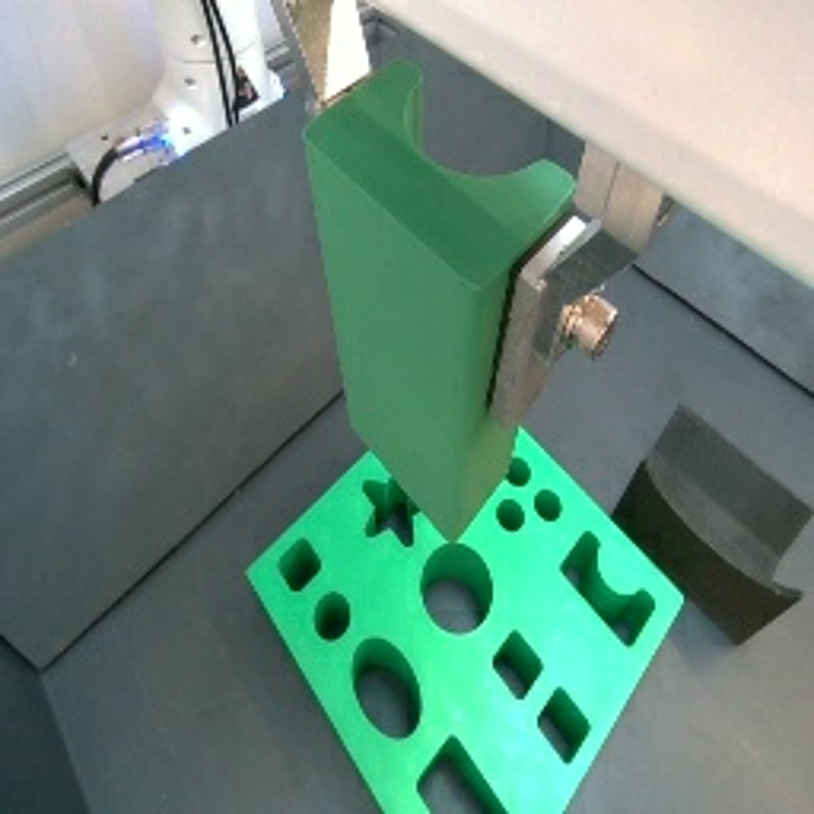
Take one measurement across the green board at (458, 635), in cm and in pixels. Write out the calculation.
Real size ≈ 23.0 cm
Endpoints: (346, 742), (595, 506)
Apparent size = √((595 − 346)² + (742 − 506)²) = 343 px
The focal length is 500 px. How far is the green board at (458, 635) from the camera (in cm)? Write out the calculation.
Depth = focal length × real size ÷ apparent size = 500 × 23.0 ÷ 343 = 33.5 cm
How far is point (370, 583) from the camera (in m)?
0.367
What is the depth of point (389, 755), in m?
0.313
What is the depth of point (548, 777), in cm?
30.9
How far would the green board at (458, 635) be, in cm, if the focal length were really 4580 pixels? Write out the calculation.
Depth = focal length × real size ÷ apparent size = 4580 × 23.0 ÷ 343 = 307.1 cm
